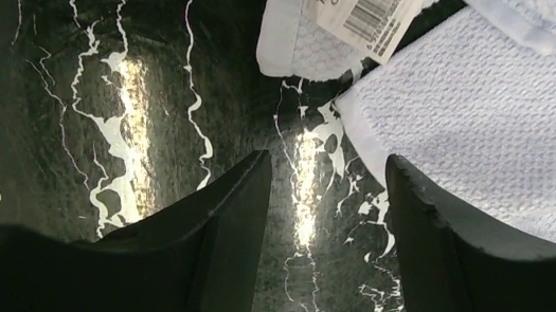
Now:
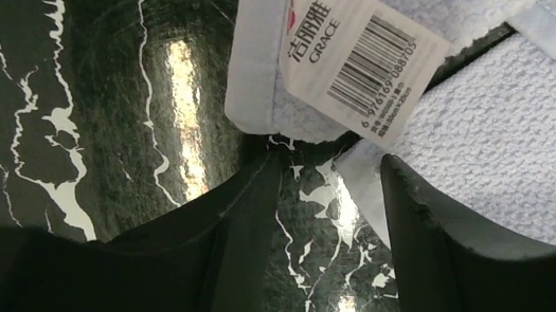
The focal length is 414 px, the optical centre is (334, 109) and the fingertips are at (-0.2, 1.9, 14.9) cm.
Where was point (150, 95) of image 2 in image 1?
[191, 44]
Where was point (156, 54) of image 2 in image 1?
[198, 11]
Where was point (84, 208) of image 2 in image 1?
[126, 141]
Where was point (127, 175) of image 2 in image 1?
[166, 111]
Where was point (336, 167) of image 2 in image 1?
[334, 108]
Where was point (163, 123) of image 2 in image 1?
[199, 67]
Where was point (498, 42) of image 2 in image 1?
[454, 13]
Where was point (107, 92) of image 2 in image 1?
[156, 40]
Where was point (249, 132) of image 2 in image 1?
[270, 75]
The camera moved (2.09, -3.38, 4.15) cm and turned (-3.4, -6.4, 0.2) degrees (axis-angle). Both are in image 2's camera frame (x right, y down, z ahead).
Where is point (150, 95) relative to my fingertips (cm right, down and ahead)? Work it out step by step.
In image 1: (191, 44)
Lens distortion: small
Corrected for the turn = (191, 44) rotated by (3.4, 6.4, -0.2) degrees = (240, 21)
Disparity in x = 240 - 150 = 90 px
Pixels from centre = 240 - 334 = -94 px
Depth = (focal length × move right - pixels from centre × move ahead) / disparity = (414 × 2.09 - (-94) × 4.15) / 90 = (865.26 - (-390.1)) / 90 = 1255.36 / 90 = 13.9 cm
Right of the camera = (x - centre x) × depth / focal length = (150 - 334) × 13.9 / 414 = -6.2 cm
Down from the camera = (y - centre y) × depth / focal length = (95 - 109) × 13.9 / 414 = -0.5 cm
From the fingertips = (right, down, depth) - fingertips = (-6.2, -0.5, 13.9) - (-0.2, 1.9, 14.9) = (-6.0, -2.4, -1.0) cm
Between the fingers? no
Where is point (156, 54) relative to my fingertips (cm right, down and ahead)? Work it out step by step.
In image 1: (198, 11)
Lens distortion: small
Corrected for the turn = (198, 11) rotated by (3.4, 6.4, -0.2) degrees = (246, -12)
Disparity in x = 246 - 156 = 90 px
Pixels from centre = 246 - 334 = -88 px
Depth = (focal length × move right - pixels from centre × move ahead) / disparity = (414 × 2.09 - (-88) × 4.15) / 90 = (865.26 - (-365.2)) / 90 = 1230.46 / 90 = 13.7 cm
Right of the camera = (x - centre x) × depth / focal length = (156 - 334) × 13.7 / 414 = -5.9 cm
Down from the camera = (y - centre y) × depth / focal length = (54 - 109) × 13.7 / 414 = -1.8 cm
From the fingertips = (right, down, depth) - fingertips = (-5.9, -1.8, 13.7) - (-0.2, 1.9, 14.9) = (-5.7, -3.7, -1.2) cm
Between the fingers? no
